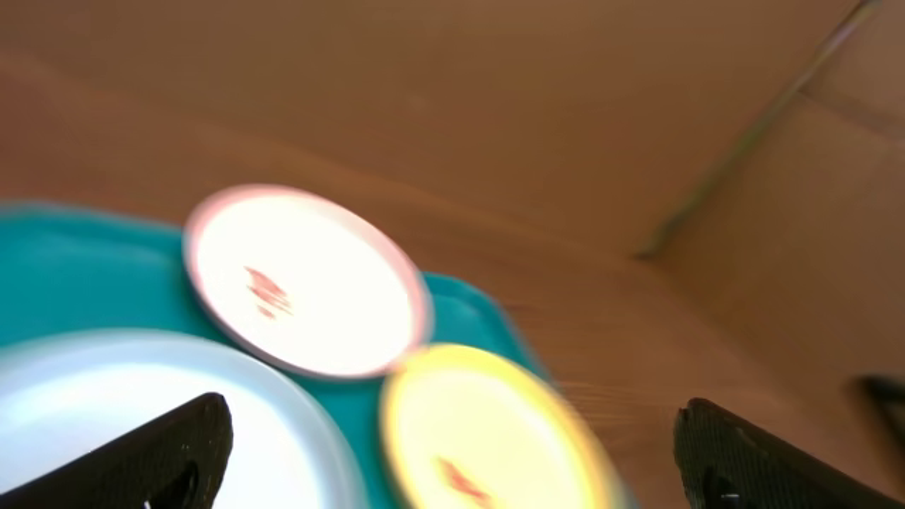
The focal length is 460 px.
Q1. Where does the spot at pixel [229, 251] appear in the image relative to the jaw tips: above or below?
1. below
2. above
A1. 2.

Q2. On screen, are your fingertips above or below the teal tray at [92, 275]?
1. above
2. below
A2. 2.

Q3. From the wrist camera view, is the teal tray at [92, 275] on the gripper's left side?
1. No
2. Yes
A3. 2.

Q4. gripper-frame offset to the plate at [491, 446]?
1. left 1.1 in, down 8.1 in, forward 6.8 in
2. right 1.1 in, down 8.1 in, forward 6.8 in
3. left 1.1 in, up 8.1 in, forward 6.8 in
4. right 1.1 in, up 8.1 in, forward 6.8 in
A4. 2.

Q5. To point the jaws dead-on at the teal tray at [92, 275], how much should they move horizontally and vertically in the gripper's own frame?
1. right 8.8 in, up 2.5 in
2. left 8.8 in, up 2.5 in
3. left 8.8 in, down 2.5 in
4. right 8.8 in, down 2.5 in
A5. 3.

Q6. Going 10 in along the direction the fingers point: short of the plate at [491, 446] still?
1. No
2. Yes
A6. 1.

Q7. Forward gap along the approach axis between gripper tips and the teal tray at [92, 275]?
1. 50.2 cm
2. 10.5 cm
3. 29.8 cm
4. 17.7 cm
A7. 4.

